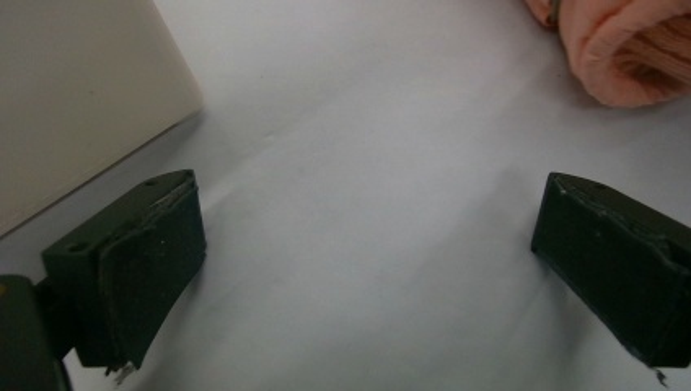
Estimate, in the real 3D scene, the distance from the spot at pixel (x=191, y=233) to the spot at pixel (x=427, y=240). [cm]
6.1 cm
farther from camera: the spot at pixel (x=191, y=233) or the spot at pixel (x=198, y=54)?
The spot at pixel (x=198, y=54)
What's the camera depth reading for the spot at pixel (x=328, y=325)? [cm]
8.9 cm
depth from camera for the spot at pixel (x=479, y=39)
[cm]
13.0 cm
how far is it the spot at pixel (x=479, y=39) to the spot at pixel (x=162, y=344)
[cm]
14.0 cm
